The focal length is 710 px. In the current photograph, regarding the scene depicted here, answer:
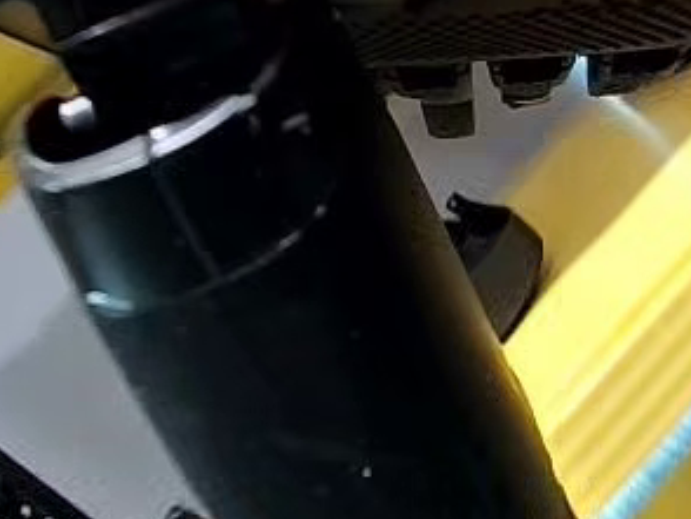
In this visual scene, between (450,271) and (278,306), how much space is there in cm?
1.8

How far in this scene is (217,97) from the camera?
55 millimetres

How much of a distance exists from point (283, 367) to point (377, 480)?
14 mm

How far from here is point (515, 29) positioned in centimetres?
6.9

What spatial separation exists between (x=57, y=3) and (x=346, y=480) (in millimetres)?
45

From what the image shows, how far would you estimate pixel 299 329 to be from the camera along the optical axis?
58mm

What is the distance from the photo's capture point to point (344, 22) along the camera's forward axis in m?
0.07

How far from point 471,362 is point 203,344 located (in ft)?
0.08

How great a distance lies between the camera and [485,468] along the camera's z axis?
65mm

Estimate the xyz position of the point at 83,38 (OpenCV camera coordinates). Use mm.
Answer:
(-20, -17, 58)

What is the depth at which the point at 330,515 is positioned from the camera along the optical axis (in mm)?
65

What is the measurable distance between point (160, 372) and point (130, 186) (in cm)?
1.6

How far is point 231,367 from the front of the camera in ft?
0.20

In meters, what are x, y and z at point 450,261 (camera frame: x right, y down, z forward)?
(0.010, 0.000, 0.067)

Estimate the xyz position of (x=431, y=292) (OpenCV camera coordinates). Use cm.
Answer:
(0.8, 0.3, 6.3)

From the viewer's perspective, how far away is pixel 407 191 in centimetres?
6.3

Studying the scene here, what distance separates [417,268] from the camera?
62 millimetres
